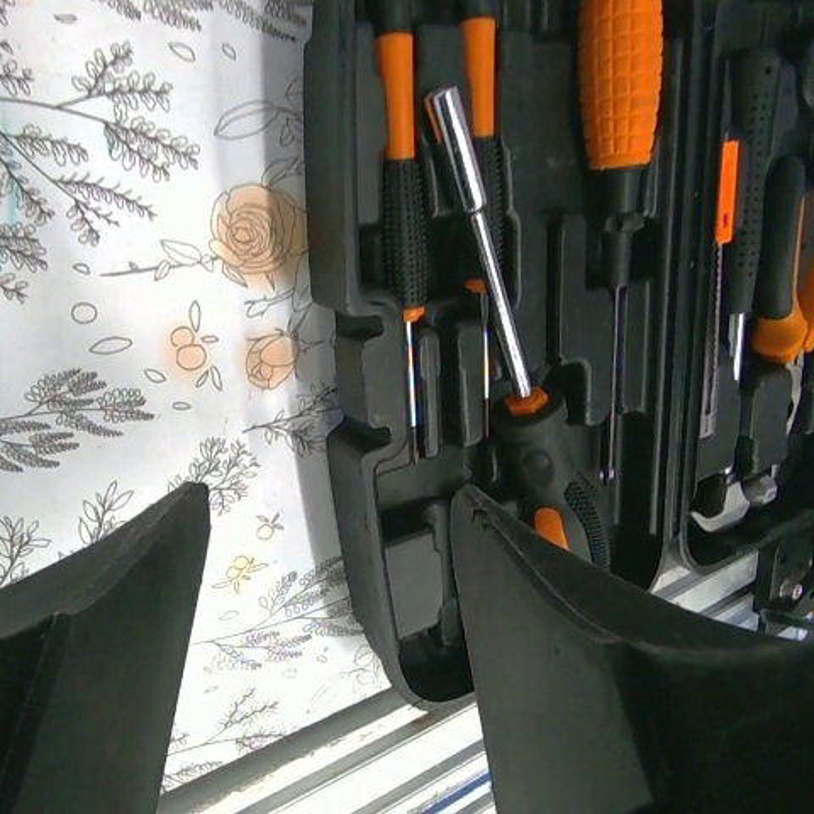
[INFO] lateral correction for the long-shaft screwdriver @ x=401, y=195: right
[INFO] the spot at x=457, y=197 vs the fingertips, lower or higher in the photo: higher
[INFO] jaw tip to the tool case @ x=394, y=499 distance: 7.6 cm
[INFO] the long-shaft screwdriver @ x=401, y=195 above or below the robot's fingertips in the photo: above
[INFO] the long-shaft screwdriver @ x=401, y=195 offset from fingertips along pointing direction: 8.6 cm
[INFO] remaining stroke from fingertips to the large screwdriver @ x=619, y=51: 14.2 cm
